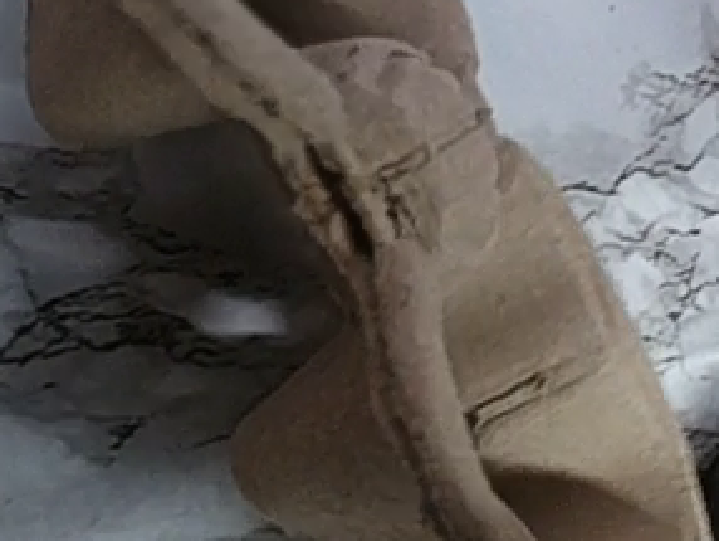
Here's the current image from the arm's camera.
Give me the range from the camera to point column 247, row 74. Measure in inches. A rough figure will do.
3

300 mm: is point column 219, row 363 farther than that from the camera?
no

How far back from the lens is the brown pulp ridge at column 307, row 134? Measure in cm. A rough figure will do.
9

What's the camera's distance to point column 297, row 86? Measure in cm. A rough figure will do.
9

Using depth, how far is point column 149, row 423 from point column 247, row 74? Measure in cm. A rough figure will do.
9

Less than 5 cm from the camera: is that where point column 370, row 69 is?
no

